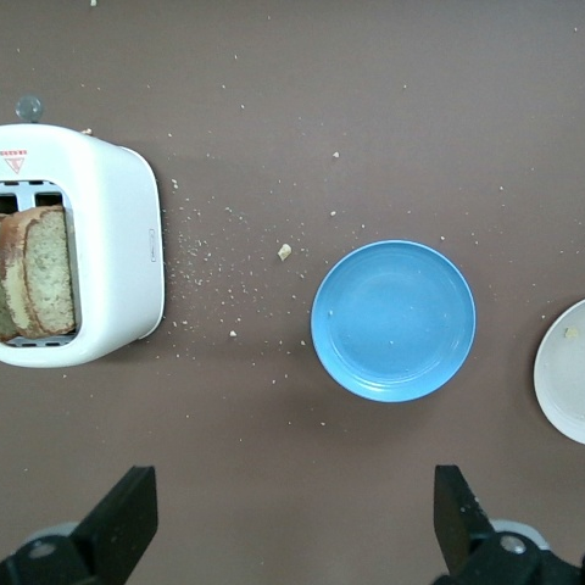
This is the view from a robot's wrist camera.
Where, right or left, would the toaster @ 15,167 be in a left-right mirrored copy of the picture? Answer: right
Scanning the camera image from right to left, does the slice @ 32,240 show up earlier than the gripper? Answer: no
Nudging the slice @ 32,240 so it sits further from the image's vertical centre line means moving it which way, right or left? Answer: left
